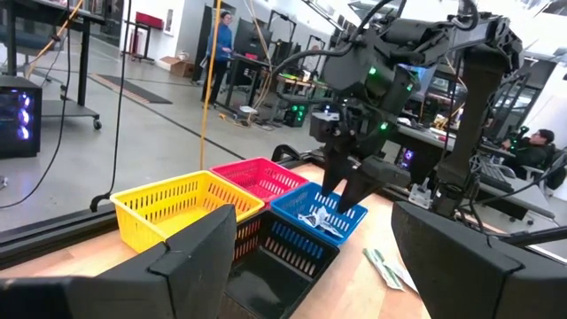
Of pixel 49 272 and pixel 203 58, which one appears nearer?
pixel 49 272

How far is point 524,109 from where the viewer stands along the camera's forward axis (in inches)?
131.82

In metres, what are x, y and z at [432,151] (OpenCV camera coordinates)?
(0.514, -0.041, 1.001)

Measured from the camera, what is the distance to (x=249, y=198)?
393mm

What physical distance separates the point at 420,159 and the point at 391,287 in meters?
0.744

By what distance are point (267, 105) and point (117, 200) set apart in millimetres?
4085

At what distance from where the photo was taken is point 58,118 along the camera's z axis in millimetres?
2342

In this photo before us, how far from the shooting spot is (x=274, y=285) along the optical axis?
0.337 meters

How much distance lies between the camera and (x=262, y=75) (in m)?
3.916

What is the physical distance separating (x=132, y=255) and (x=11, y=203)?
157.0cm

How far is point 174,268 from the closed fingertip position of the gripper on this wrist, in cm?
5.9

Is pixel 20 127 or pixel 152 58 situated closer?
pixel 20 127

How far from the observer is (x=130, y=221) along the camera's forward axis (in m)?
0.290

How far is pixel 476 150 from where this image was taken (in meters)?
0.622

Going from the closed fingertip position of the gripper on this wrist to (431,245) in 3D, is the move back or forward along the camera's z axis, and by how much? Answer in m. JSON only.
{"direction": "back", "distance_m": 0.028}

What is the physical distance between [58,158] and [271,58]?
8.875ft

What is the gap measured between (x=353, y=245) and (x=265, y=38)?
3660 mm

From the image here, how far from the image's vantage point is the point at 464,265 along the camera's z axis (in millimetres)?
69

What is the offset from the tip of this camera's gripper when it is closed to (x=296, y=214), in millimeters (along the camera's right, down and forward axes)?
(7, 69, 374)

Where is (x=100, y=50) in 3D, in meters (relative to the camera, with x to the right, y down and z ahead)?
(-3.075, -1.854, 4.713)

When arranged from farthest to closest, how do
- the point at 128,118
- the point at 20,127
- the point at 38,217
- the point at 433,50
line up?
1. the point at 128,118
2. the point at 20,127
3. the point at 38,217
4. the point at 433,50

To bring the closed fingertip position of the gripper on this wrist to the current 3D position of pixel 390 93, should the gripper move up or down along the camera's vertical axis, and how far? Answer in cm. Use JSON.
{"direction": "up", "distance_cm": 10.7}

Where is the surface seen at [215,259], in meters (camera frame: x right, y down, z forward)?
(-0.020, 0.028, 0.084)

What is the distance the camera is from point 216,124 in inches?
137.19

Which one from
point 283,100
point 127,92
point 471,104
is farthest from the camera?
point 283,100

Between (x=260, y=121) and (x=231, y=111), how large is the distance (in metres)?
0.438

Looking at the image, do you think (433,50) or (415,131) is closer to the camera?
(433,50)
